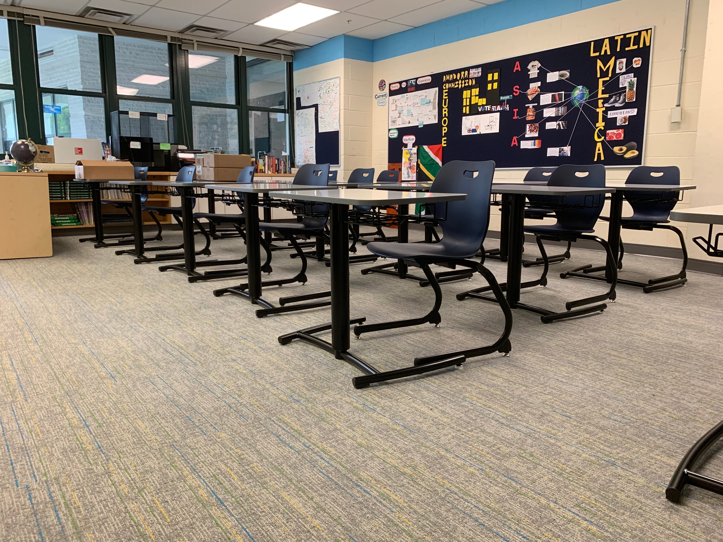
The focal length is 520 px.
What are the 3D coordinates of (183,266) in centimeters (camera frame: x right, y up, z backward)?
(-147, 4, -428)

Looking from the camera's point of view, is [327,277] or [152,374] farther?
[327,277]

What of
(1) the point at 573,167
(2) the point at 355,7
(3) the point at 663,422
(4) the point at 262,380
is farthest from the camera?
(2) the point at 355,7

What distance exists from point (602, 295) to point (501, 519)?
2359mm

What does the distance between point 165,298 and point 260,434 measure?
201cm

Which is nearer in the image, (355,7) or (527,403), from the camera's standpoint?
(527,403)

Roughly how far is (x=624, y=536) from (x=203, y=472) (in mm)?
1022

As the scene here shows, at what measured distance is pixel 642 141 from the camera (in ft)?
16.1

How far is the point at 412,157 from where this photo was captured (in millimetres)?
7324

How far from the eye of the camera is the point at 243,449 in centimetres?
149

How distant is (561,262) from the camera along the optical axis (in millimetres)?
4660

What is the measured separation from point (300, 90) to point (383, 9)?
2.43 meters

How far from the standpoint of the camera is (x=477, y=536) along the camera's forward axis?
113cm

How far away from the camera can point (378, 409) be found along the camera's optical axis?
175 cm

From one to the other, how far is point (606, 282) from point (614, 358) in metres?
1.68

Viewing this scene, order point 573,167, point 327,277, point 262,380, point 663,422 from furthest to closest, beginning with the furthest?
point 327,277
point 573,167
point 262,380
point 663,422

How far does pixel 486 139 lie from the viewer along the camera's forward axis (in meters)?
6.30

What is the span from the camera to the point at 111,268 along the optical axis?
4.39 meters

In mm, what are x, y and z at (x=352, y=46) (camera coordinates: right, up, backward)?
(-124, 3269, -7566)

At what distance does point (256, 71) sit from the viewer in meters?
8.44

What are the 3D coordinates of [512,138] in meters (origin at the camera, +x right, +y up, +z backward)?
(1.75, 1.53, -5.99)

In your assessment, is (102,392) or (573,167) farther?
(573,167)

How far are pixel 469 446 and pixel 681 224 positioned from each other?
4204mm
